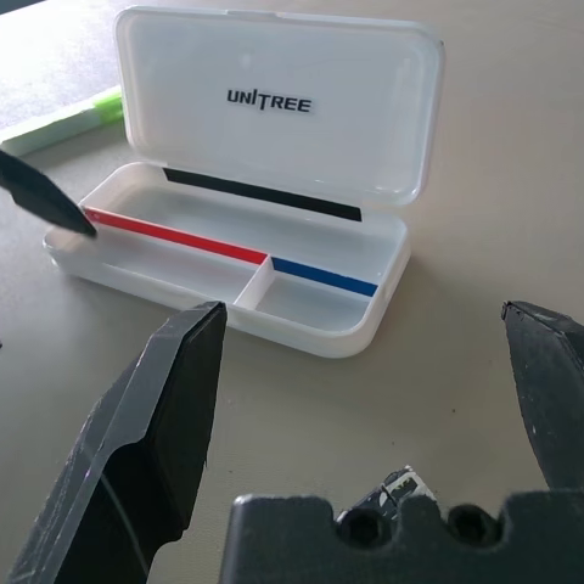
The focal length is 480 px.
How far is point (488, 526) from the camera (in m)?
0.061
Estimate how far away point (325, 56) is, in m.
0.240
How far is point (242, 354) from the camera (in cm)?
23.0
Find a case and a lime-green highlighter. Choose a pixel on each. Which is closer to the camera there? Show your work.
Case: pixel (280, 128), depth ≈ 26.6 cm
Lime-green highlighter: pixel (32, 134), depth ≈ 37.5 cm
Comparison: 26.6 < 37.5
Closer to the camera: case
